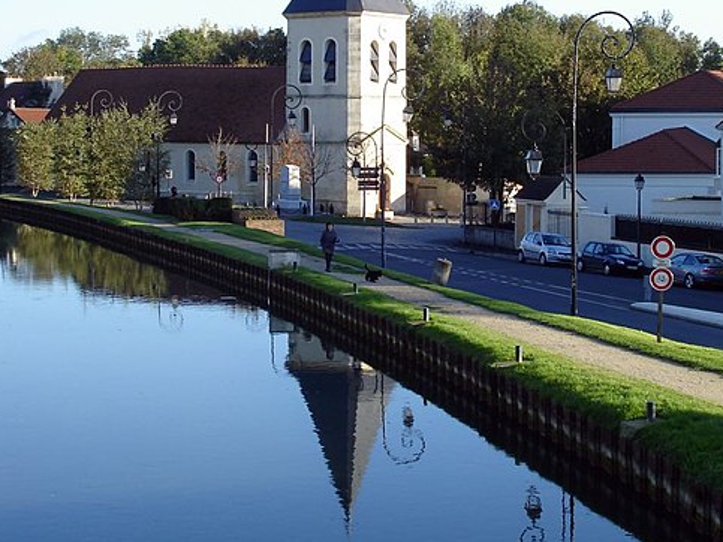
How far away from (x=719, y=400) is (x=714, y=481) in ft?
14.7

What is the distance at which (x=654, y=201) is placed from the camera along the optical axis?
67.8 m

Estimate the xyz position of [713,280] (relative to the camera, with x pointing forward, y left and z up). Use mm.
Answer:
(49687, -11507, -322)

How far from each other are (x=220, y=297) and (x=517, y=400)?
87.4ft

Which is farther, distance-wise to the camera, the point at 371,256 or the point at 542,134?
the point at 542,134

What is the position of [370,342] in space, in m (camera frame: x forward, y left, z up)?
(39.84, -0.24, -1.85)

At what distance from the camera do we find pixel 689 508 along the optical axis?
21.0 metres

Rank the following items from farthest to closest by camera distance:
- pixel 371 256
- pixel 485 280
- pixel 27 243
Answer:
pixel 27 243, pixel 371 256, pixel 485 280

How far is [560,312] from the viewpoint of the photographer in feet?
136

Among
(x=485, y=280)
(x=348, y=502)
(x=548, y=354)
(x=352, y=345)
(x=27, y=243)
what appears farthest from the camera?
(x=27, y=243)

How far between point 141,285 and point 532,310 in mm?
22276

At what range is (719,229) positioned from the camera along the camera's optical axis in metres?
54.5

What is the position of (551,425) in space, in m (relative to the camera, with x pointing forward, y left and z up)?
(26.67, -3.32, -2.70)

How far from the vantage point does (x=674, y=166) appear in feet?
224

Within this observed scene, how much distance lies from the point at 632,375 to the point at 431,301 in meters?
14.7

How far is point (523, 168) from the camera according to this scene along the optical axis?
79485mm

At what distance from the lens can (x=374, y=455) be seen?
2737 cm

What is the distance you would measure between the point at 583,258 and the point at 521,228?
12.1m

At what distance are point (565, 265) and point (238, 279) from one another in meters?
13.1

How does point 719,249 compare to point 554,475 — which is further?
point 719,249

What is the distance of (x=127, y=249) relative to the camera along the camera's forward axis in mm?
71662

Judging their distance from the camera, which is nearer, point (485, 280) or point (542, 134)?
point (485, 280)

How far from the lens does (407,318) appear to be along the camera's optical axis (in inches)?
1489
